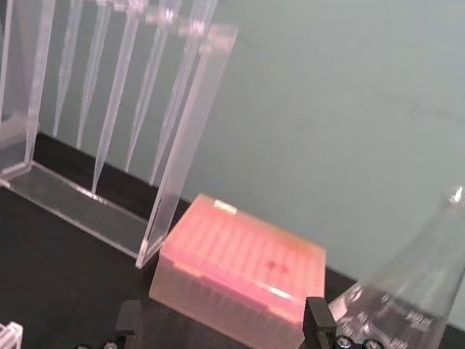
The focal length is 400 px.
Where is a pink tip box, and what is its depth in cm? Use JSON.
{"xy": [240, 275], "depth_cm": 26.6}
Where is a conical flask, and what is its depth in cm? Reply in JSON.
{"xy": [417, 316], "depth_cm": 25.2}
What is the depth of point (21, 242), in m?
0.305
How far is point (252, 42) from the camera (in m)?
0.631
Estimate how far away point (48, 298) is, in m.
0.269
